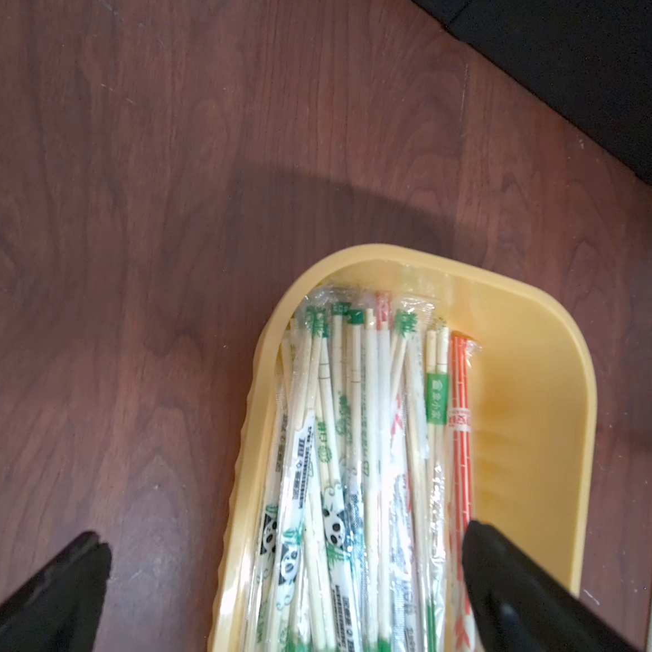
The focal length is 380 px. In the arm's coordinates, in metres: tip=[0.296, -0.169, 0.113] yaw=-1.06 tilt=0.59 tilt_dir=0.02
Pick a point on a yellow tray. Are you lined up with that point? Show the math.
Yellow tray: at (531, 378)
Where the gripper would land: (234, 436)
Gap right in the image ≈ 0.152 m
Gap up in the image ≈ 0.026 m
Image right, in the arm's axes = (cos(yaw), sin(yaw)) = (cos(-1.06), sin(-1.06)) = (0.489, -0.872)
Image up, in the arm's axes = (-sin(yaw), cos(yaw)) = (0.872, 0.489)
Move = gap right * image right + gap up * image up = 0.152 * (0.489, -0.872) + 0.026 * (0.872, 0.489) = (0.097, -0.120) m
Target = tip + move = (0.296, -0.169) + (0.097, -0.120) = (0.393, -0.289) m
Distance to move = sqrt(0.097^2 + (-0.120)^2) = 0.154 m
Lined up (within 0.02 m)? 0.154 >= 0.02, so no
